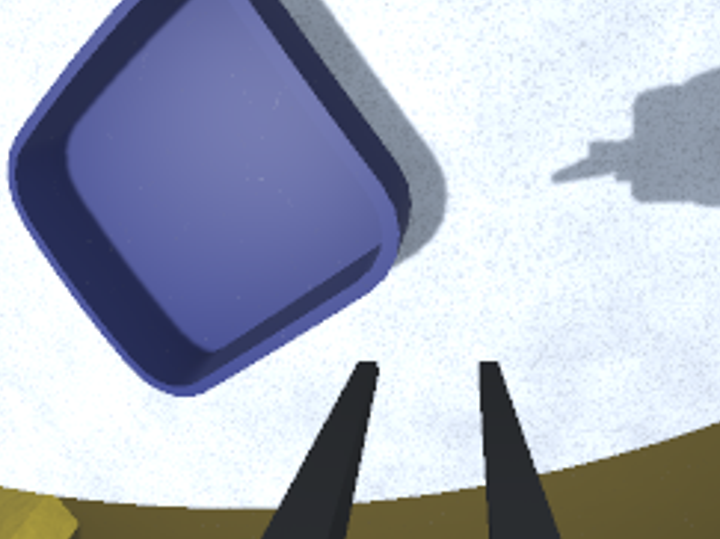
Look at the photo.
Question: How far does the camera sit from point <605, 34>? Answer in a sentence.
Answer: Its depth is about 22.1 centimeters.

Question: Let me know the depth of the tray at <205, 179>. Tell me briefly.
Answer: Somewhere near 29.9 centimeters.

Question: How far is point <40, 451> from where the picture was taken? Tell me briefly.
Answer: About 48.6 centimeters.

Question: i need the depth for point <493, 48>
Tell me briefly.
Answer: Maybe 23.7 centimeters.

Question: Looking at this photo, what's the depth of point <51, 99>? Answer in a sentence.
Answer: The depth is 25.7 centimeters.

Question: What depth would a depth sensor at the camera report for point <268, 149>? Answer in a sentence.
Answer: It's about 28.2 centimeters away.

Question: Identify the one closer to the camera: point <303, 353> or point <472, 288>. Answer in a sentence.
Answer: Point <472, 288> is closest.

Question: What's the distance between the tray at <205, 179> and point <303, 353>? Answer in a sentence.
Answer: My estimate is 12.2 centimeters.

